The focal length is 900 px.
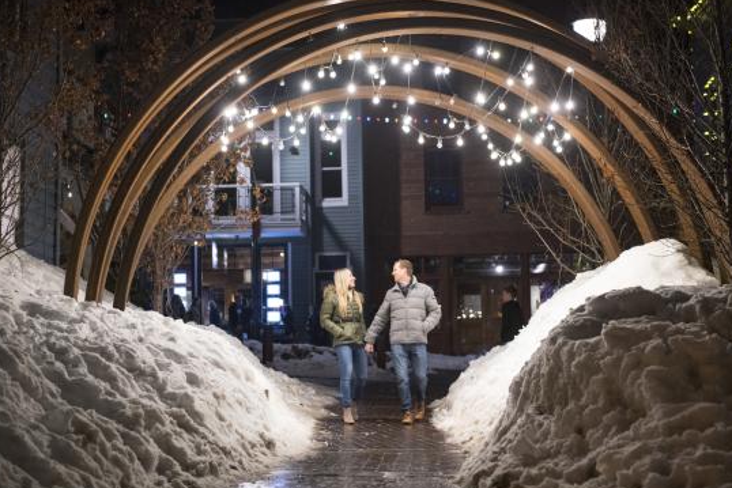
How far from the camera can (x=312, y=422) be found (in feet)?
39.4

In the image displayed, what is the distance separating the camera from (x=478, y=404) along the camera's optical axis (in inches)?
441

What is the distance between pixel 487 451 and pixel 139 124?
650cm

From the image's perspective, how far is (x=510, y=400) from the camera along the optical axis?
23.3 ft

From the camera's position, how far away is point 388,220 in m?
30.0

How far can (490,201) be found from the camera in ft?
96.9

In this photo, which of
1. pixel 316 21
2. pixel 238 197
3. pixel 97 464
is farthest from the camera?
pixel 238 197

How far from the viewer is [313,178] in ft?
99.3

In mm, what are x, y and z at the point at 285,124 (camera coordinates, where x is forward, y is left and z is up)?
(30249, 2724, 4029)

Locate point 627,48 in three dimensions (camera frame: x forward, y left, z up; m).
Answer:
(11.02, -3.20, 2.39)

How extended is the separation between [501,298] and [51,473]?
24556mm

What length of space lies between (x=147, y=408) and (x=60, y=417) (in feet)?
3.14

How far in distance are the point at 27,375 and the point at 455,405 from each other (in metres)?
6.82

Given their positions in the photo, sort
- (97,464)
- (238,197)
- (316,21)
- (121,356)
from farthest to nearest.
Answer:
(238,197) → (316,21) → (121,356) → (97,464)

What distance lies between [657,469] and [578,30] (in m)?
8.87

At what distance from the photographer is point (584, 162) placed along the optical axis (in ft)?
52.3

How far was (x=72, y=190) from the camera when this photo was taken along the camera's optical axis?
2023cm

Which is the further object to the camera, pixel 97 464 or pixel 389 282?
pixel 389 282

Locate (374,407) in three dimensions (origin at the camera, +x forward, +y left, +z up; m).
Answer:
(14.23, -0.14, -2.57)

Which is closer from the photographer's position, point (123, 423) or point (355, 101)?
point (123, 423)

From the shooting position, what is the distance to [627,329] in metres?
6.31

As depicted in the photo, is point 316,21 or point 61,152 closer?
point 316,21

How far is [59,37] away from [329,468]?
894 cm
